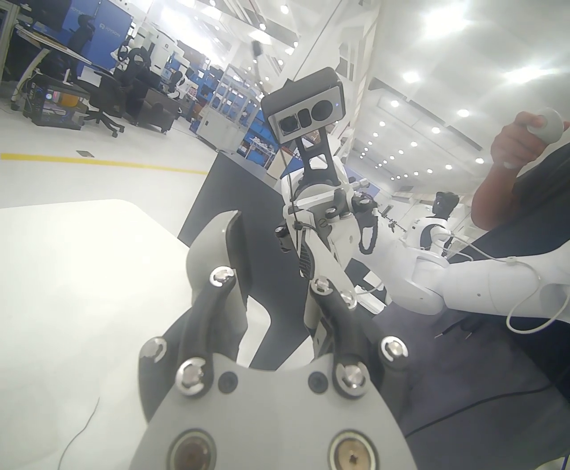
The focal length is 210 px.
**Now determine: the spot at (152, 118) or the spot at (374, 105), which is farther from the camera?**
The spot at (374, 105)

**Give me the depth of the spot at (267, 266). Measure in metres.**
Approximately 0.83 m

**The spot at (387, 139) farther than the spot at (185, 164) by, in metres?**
Approximately 2.62 m

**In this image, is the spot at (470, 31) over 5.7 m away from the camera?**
No

